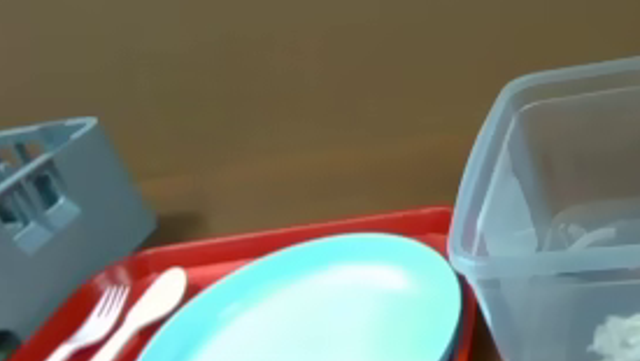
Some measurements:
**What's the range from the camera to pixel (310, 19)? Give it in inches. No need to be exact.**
25 in from the camera.

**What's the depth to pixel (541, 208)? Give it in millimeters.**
Looks like 416 mm.

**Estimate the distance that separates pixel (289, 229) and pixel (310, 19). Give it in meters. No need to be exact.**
My estimate is 0.19 m.

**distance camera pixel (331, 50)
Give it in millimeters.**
It's roughly 646 mm from the lens.

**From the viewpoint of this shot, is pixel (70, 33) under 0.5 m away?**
No.

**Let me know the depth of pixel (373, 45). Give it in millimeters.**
About 631 mm from the camera.

